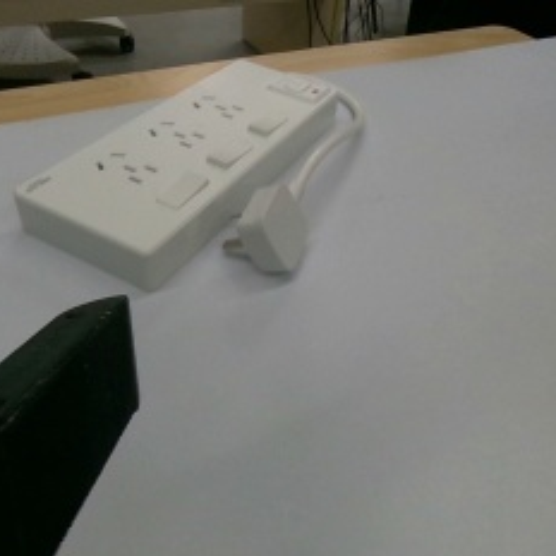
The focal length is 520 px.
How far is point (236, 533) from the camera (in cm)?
17.9
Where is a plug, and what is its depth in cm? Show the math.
Pixel: (269, 243)
Endpoints: (255, 265), (294, 196)
Span in pixels = √((294 - 255)² + (265 - 196)²) = 79 px
Real span ≈ 4.1 cm
Distance from the camera = focal length · real span / span in pixels = 520 · 4.1 / 79 = 27.0 cm
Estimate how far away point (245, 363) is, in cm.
22.9
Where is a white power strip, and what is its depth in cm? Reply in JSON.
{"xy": [140, 197], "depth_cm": 26.3}
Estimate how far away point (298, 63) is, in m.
0.509
